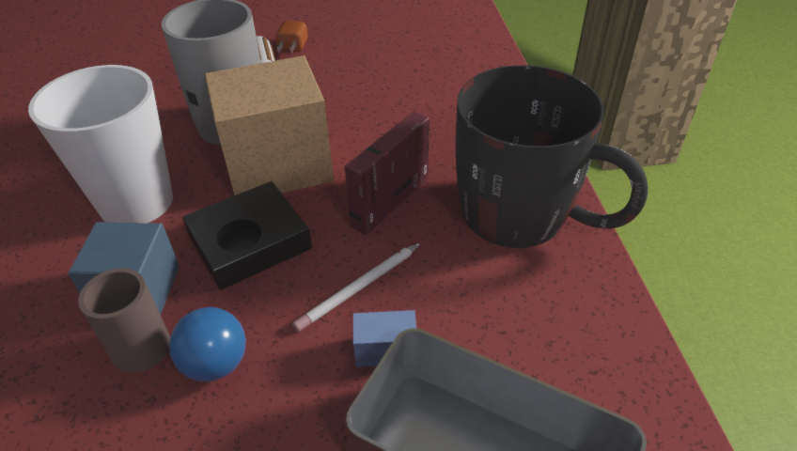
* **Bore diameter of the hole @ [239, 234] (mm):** 31
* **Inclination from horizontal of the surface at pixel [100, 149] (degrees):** 83
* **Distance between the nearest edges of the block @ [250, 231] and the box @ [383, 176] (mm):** 33
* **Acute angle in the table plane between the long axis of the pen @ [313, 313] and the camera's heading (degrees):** 49
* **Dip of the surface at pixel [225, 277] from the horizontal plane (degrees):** 90
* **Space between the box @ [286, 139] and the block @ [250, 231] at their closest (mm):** 6
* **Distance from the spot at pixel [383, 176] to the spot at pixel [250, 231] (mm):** 104
